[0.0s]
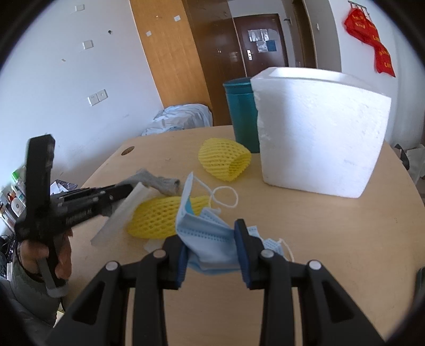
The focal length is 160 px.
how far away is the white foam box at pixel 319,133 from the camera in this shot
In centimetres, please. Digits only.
14.9

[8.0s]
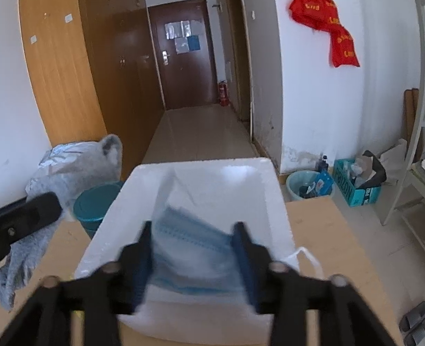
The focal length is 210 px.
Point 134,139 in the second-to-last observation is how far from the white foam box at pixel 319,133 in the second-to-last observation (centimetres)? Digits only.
63.1

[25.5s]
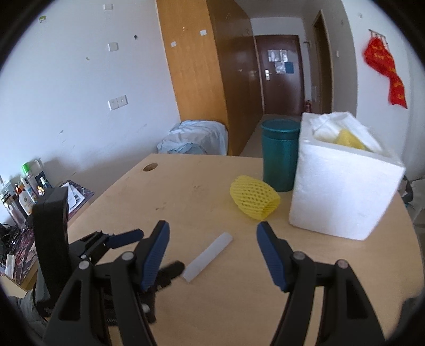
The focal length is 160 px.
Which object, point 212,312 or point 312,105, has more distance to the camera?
point 312,105

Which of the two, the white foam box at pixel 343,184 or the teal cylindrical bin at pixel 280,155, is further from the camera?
teal cylindrical bin

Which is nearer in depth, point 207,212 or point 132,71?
point 207,212

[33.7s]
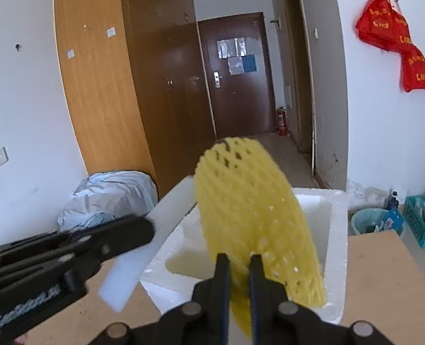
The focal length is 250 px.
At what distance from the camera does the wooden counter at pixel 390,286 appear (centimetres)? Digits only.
26.6

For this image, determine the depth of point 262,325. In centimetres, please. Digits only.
6.7

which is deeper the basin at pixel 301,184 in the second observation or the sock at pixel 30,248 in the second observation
basin

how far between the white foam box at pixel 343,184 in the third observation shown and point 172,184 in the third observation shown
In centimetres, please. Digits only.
39.6

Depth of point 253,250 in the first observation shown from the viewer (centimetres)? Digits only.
8.1

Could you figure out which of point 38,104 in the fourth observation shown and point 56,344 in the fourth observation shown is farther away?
point 38,104 in the fourth observation shown

